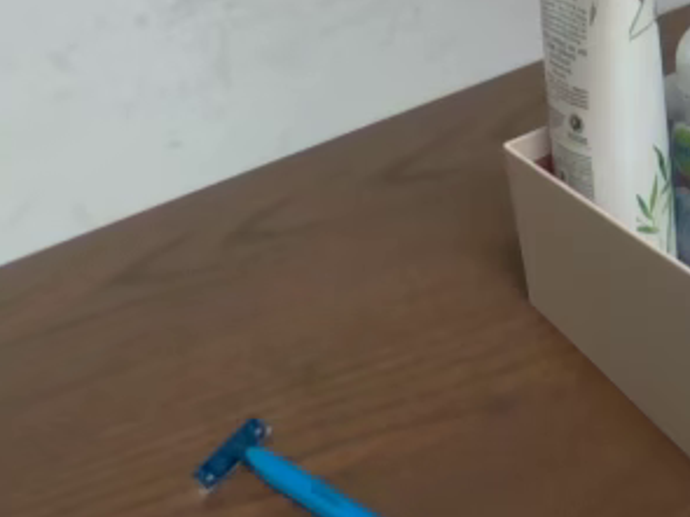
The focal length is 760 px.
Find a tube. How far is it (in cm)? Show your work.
Pixel: (604, 69)
Edge pixels: (545, 45), (655, 36)
Apparent size = √((655 − 545)² + (45 − 36)²) = 110 px
True size ≈ 4.5 cm
Depth = focal length × true size / apparent size = 760 × 4.5 / 110 = 31.1 cm
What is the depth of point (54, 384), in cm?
44.8
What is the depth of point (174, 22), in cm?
56.4
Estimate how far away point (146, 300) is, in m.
0.500
